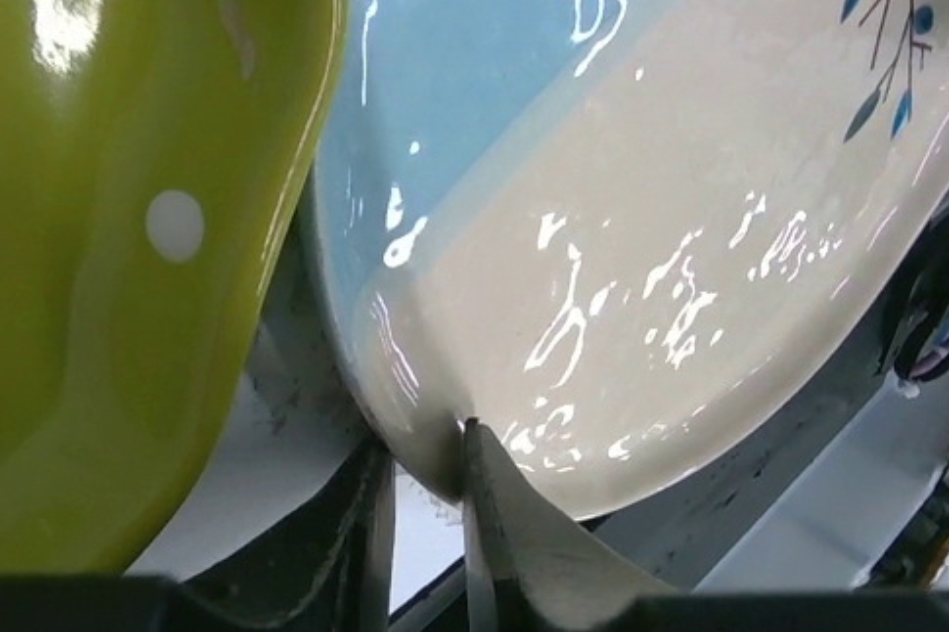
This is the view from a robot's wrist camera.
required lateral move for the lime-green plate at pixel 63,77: left
